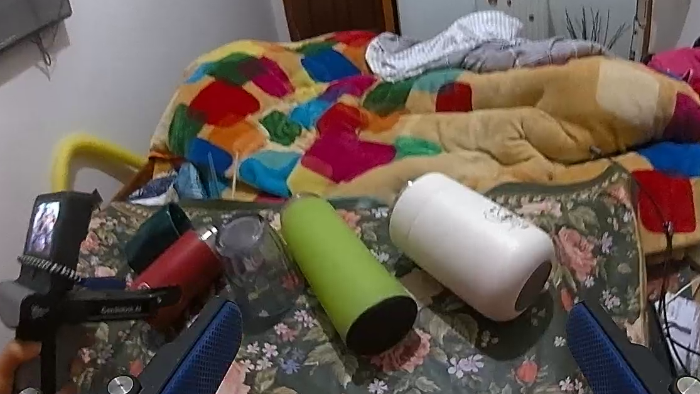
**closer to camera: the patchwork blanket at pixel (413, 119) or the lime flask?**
Going with the lime flask.

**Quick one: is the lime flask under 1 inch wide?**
no

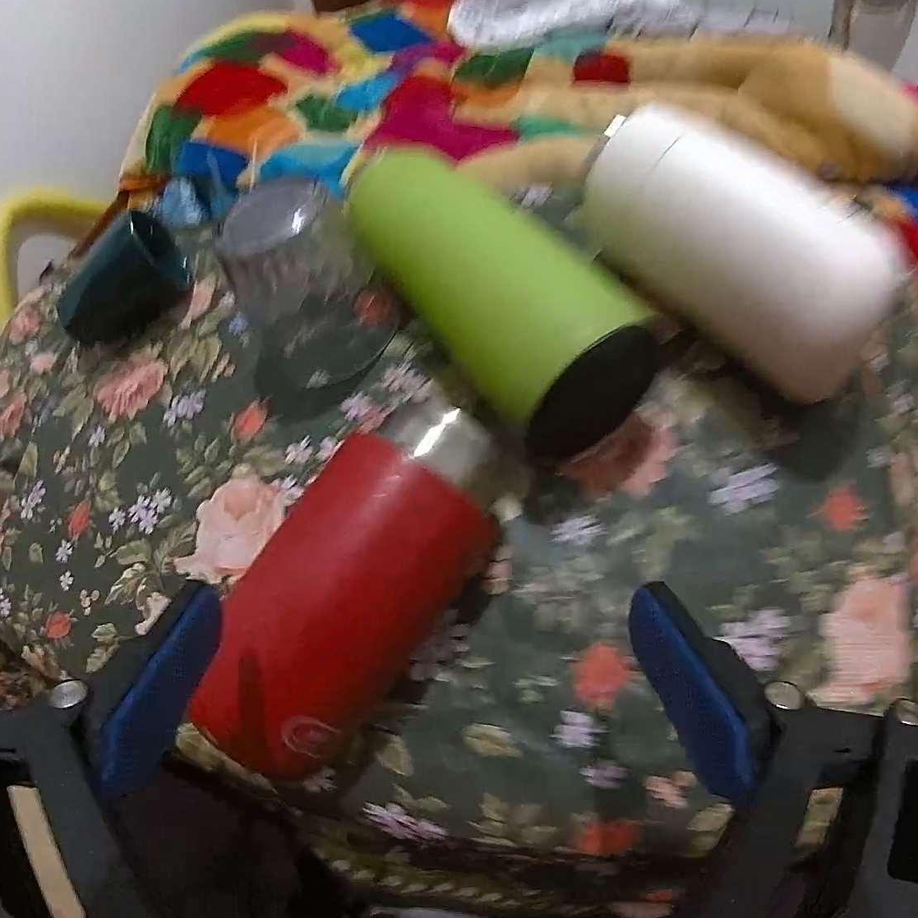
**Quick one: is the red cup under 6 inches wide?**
yes

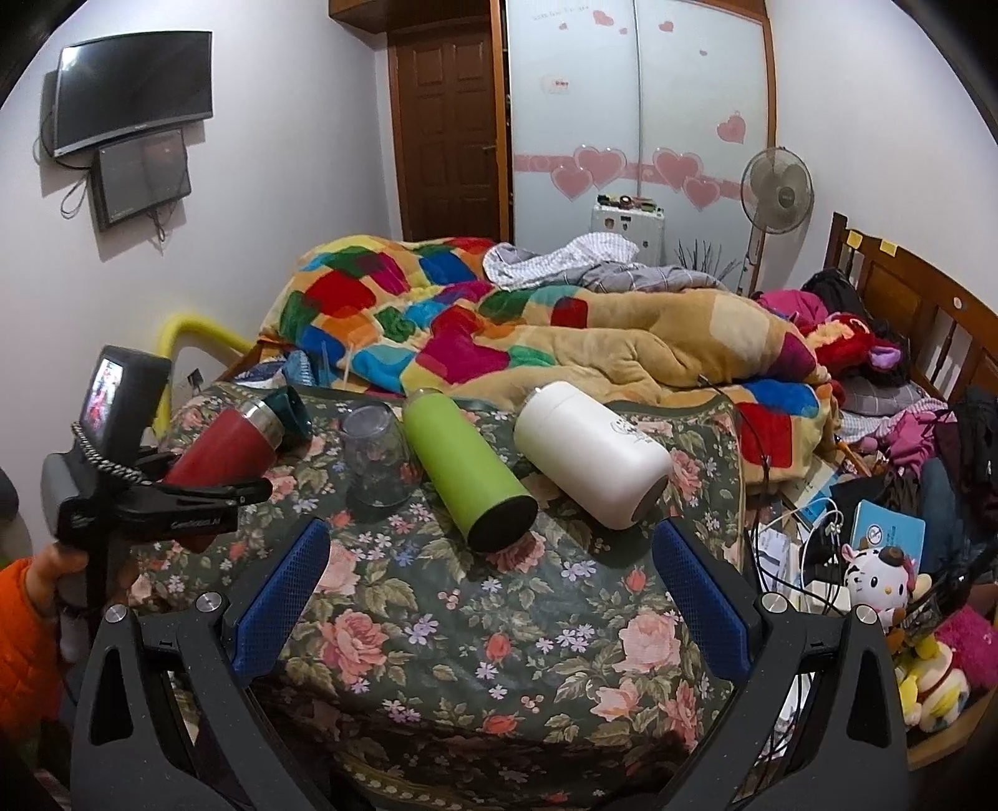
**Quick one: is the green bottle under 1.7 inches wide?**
no

